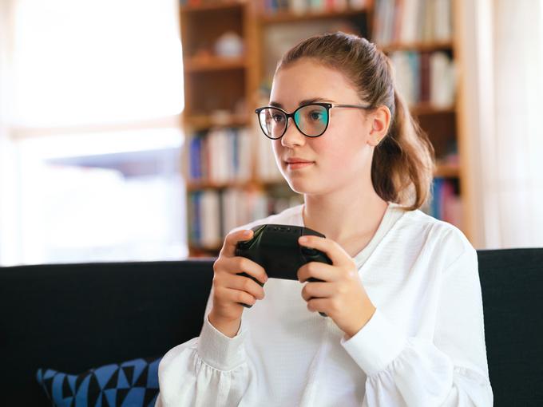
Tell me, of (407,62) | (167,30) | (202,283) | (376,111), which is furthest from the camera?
(167,30)

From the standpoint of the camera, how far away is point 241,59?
3.50m

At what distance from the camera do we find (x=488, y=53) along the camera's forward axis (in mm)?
2715

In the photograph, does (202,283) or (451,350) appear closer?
(451,350)

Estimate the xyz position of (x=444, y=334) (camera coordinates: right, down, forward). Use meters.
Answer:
(0.29, 0.22, 0.99)

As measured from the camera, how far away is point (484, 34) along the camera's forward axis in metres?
2.76

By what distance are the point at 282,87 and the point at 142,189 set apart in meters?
3.28

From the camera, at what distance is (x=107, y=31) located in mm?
4156

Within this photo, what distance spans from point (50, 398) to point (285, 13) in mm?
2658

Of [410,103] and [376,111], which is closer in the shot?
[376,111]

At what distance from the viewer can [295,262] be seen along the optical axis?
0.92 m

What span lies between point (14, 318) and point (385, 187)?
3.21 feet

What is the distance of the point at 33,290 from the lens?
4.88 feet

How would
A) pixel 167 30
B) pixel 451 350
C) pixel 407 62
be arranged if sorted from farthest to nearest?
pixel 167 30 → pixel 407 62 → pixel 451 350

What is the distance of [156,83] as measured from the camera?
408cm

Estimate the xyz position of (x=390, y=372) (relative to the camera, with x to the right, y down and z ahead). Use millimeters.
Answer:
(186, 265, 911)

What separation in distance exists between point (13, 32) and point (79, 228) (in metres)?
1.52

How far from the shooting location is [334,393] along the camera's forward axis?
101cm

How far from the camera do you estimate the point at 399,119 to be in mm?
1296

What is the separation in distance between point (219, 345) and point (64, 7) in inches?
153

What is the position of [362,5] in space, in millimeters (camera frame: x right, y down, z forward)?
(511, -1109, 3240)

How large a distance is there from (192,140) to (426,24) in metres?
1.50

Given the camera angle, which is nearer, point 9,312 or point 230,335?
point 230,335
